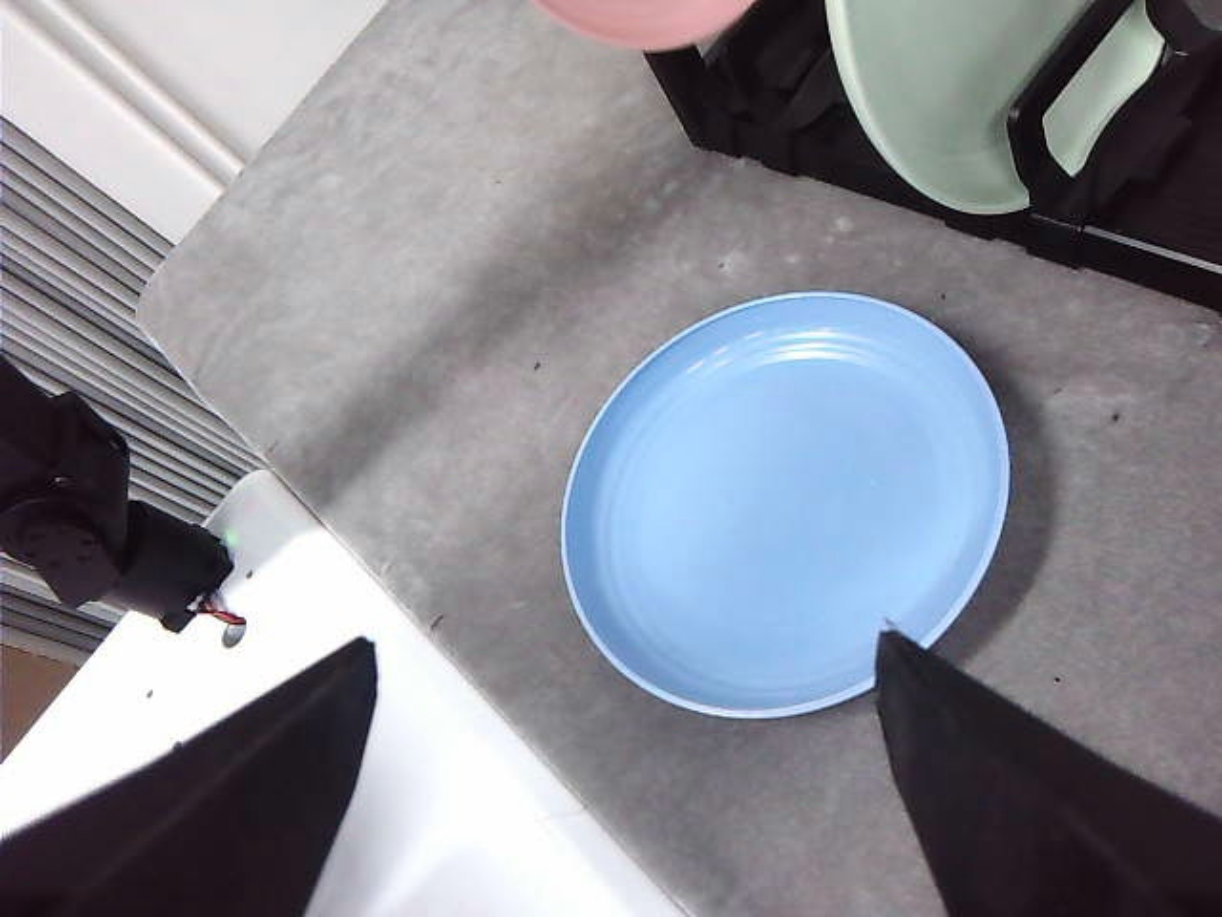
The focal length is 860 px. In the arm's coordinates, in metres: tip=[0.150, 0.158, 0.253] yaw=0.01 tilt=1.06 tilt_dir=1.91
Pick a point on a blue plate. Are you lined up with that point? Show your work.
Blue plate: at (787, 501)
Going straight down, the gripper lands at: (965, 886)
Error right in the picture ≈ -0.040 m
Error up in the picture ≈ 0.153 m
Picture right, in the arm's axes = (cos(yaw), sin(yaw)) = (cos(0.01), sin(0.01)) = (1.000, 0.010)
Picture up, in the arm's axes = (-sin(yaw), cos(yaw)) = (-0.010, 1.000)
Move = error right × picture right + error up × picture up = -0.040 × (1.000, 0.010) + 0.153 × (-0.010, 1.000) = (-0.042, 0.153) m
New position = tip + move = (0.150, 0.158) + (-0.042, 0.153) = (0.108, 0.311) m
Distance to move = √((-0.042)² + 0.153²) = 0.159 m
Lined up (within 0.02 m)? 0.159 ≥ 0.02, so no
